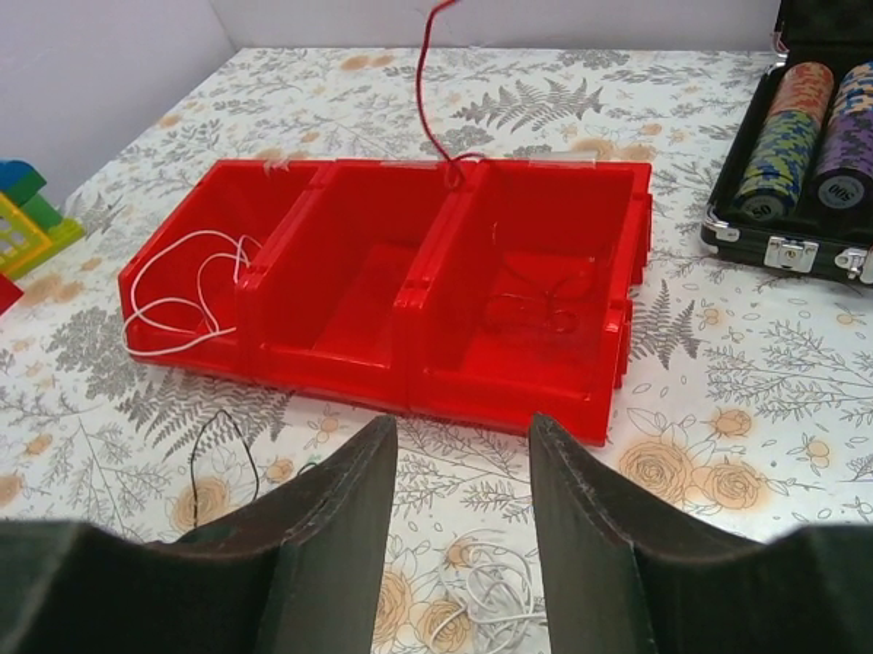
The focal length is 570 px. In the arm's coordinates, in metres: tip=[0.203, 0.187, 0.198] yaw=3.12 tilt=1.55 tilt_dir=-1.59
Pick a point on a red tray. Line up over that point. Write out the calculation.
Red tray: pixel (542, 236)
Where the gripper would land: (548, 615)
Offset right in the image ≈ 0.020 m
Offset up in the image ≈ 0.260 m
Image right, in the arm's axes = (cos(yaw), sin(yaw)) = (cos(3.12), sin(3.12)) = (-1.000, 0.022)
Image up, in the arm's axes = (-sin(yaw), cos(yaw)) = (-0.022, -1.000)
Move = offset right · image right + offset up · image up = 0.020 · (-1.000, 0.022) + 0.260 · (-0.022, -1.000) = (-0.026, -0.260) m
Target = tip + move = (0.203, 0.187) + (-0.026, -0.260) = (0.177, -0.073) m
Length of the move = √((-0.026)² + (-0.260)²) = 0.261 m
Lined up before moving (within 0.02 m)? 0.261 ≥ 0.02, so no
